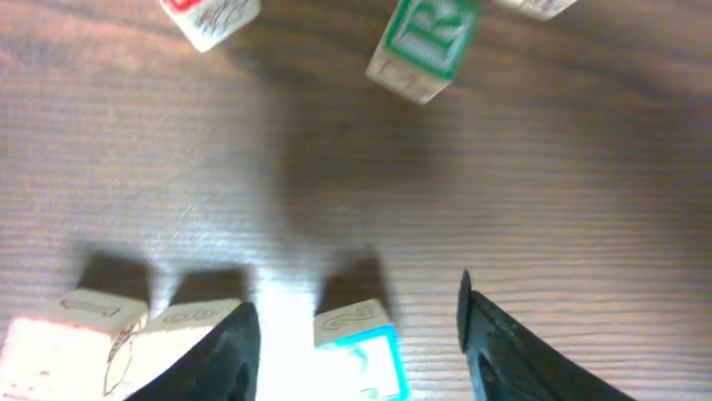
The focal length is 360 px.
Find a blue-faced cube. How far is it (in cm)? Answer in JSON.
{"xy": [354, 330], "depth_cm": 13.0}
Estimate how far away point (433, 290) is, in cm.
16.0
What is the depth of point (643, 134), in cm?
17.1
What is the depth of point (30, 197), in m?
0.139
